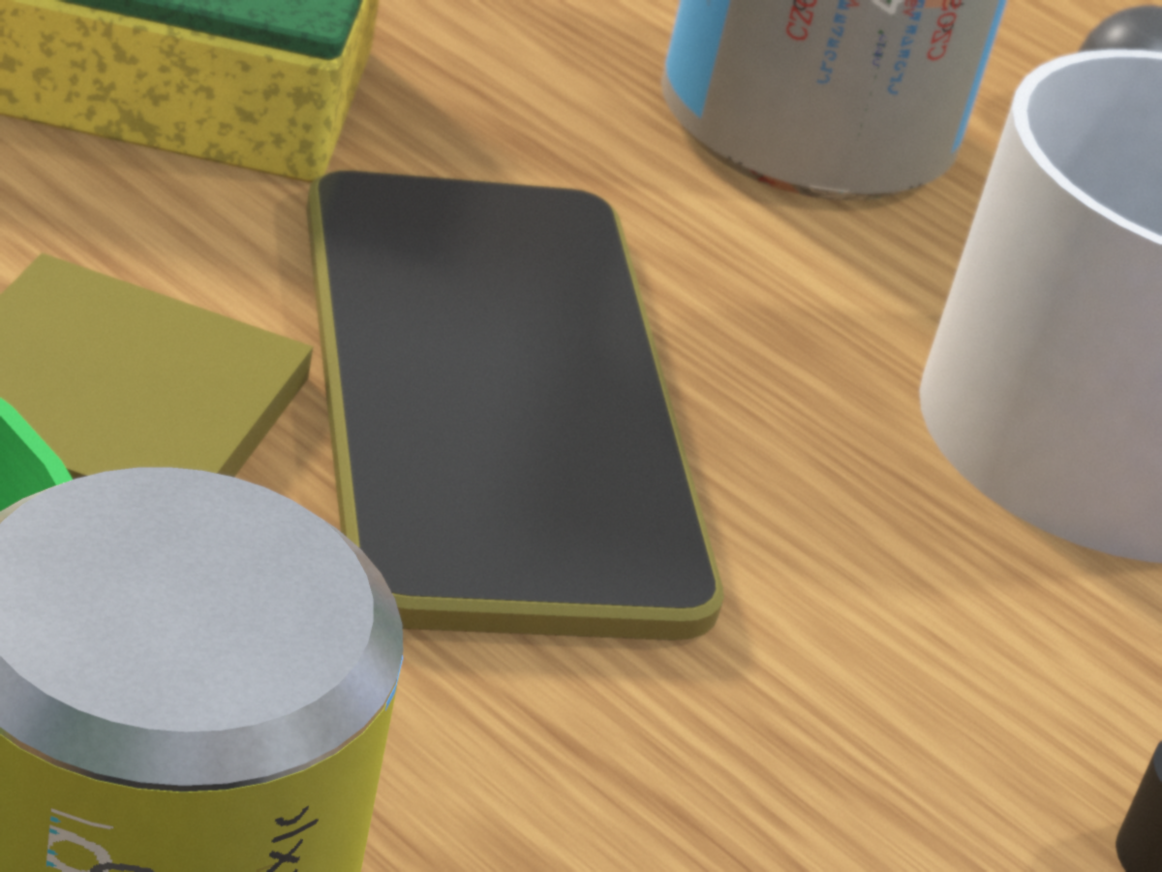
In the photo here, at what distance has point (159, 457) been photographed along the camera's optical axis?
1.673ft

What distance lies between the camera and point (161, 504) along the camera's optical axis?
0.995 feet

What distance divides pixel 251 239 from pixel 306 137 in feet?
0.10

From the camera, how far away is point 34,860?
28.3 cm

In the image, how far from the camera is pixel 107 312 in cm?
54.5

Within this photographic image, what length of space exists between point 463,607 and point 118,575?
0.670 ft

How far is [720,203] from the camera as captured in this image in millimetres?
644

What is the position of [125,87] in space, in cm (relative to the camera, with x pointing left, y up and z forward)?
(10.7, 8.2, 60.4)

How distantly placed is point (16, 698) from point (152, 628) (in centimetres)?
1.8

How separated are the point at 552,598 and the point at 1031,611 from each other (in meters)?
0.11

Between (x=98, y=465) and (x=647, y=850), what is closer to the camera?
(x=647, y=850)

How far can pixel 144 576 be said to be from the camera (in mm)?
293

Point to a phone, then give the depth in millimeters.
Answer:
(504, 411), 544 millimeters

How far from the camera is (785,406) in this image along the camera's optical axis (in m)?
0.58

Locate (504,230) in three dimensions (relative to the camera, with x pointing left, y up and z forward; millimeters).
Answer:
(18, 48, 600)

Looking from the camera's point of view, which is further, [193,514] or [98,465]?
[98,465]

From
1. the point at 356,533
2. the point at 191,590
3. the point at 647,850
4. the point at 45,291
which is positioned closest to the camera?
the point at 191,590

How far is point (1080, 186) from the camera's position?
0.60 meters
